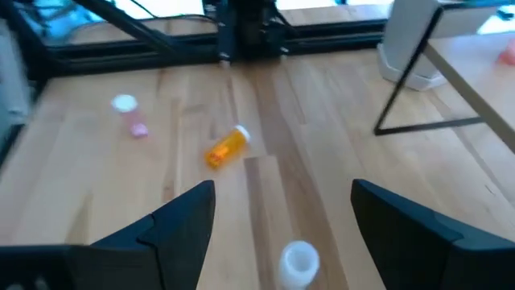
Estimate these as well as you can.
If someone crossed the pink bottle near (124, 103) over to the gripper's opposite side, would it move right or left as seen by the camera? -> Right
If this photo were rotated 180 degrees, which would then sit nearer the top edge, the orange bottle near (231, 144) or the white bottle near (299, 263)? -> The white bottle
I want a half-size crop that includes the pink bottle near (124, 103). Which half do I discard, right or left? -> Right
